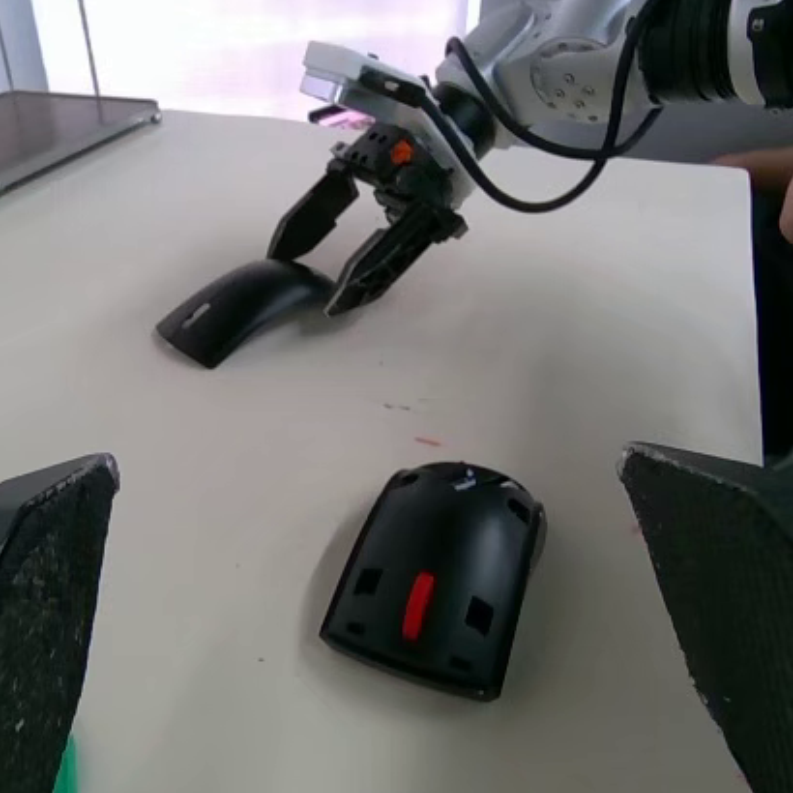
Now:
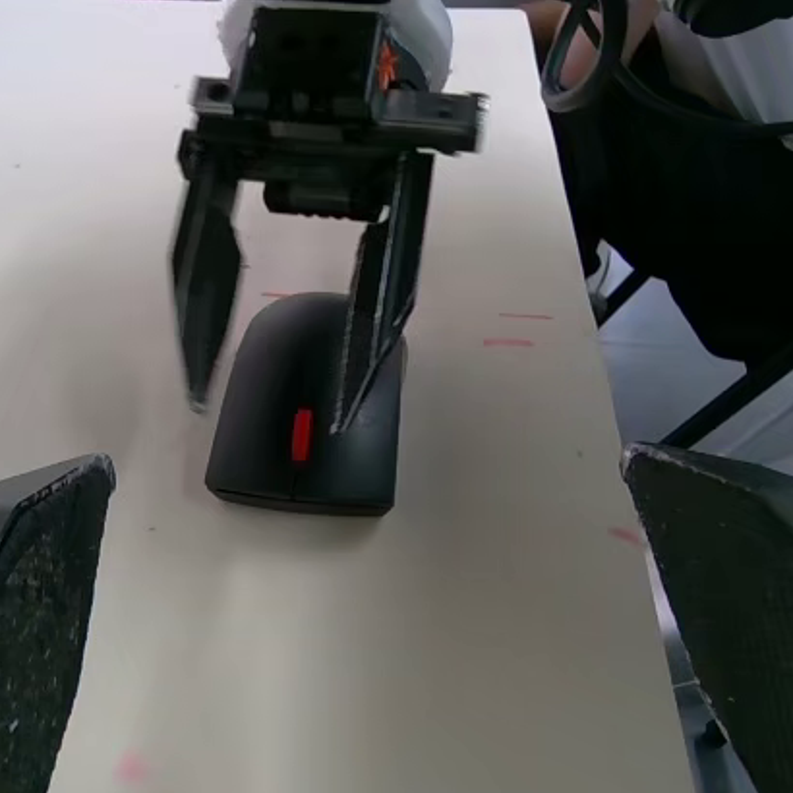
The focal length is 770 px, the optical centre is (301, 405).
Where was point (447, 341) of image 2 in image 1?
[595, 522]
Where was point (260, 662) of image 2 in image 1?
out of view
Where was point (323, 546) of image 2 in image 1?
[421, 722]
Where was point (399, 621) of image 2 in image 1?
out of view
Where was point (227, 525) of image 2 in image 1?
[332, 677]
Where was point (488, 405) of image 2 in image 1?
[625, 602]
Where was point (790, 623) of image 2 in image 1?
on the gripper
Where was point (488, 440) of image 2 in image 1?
[617, 641]
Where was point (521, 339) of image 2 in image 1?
hidden
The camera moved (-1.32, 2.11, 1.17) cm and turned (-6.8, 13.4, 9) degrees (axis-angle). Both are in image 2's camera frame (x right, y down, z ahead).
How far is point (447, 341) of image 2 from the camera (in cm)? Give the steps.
Same point in image 1: (595, 522)
Lens distortion: small
Without the rotation = (595, 522) rotated by (6.8, -13.4, -9) degrees = (408, 395)
Disparity in y = 395 − 341 = 54 px
Pixels from centre = 395 − 405 = -10 px
Depth = (focal length × move down − pixels from centre × move ahead) ÷ disparity = (770 × 2.11 − (-10) × 1.17) ÷ 54 = (1624.7 − (-11.7)) ÷ 54 = 1636.4 ÷ 54 = 30.3 cm
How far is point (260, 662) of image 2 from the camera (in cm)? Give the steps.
Same point in image 1: out of view, so can't triangulate
Estimated depth ≈ 19.5 cm
